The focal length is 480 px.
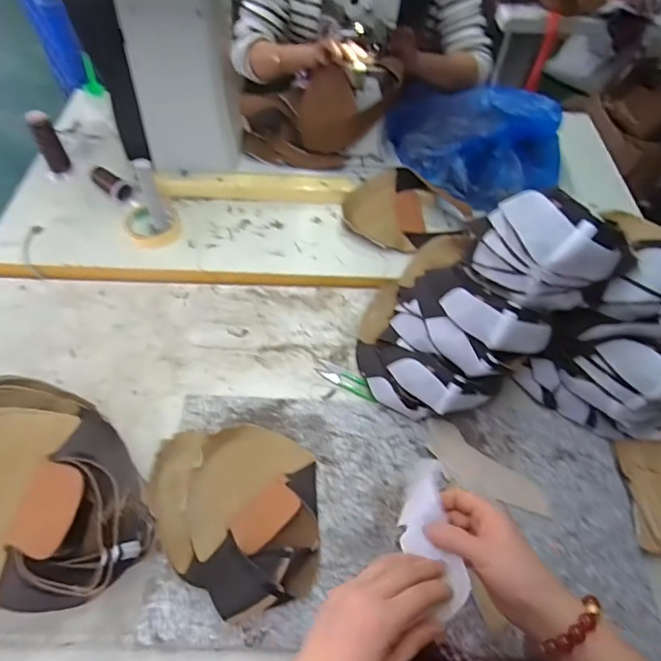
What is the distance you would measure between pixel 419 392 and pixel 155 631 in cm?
40.7

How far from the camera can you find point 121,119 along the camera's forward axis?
2.750 feet

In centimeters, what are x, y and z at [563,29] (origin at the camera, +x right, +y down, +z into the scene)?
(105.0, -135.8, 215.0)

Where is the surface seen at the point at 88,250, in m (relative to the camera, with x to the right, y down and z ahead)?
(-0.411, -0.136, 0.811)

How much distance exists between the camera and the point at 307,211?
2.913 feet

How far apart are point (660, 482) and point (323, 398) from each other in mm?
454

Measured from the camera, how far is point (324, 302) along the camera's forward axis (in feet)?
2.639

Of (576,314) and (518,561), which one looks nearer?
(518,561)

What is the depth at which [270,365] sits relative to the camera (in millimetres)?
738

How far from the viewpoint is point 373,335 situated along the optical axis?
0.725 m

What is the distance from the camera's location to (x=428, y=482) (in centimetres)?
44.8

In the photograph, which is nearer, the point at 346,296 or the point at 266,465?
the point at 266,465

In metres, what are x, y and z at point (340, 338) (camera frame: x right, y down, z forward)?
(0.016, 0.013, 0.763)

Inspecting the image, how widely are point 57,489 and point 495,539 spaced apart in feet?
1.386

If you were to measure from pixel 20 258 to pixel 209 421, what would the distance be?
436 millimetres

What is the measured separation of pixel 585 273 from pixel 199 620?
1.829ft

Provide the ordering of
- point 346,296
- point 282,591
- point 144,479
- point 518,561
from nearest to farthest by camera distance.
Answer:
point 518,561 → point 282,591 → point 144,479 → point 346,296

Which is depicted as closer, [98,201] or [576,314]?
[576,314]

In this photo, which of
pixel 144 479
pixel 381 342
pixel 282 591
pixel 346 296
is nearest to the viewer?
pixel 282 591

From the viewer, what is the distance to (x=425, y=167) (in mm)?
930

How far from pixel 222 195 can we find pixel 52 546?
0.634 meters

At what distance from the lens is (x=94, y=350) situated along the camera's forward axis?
73.7 centimetres

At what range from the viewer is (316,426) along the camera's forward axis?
0.664 m
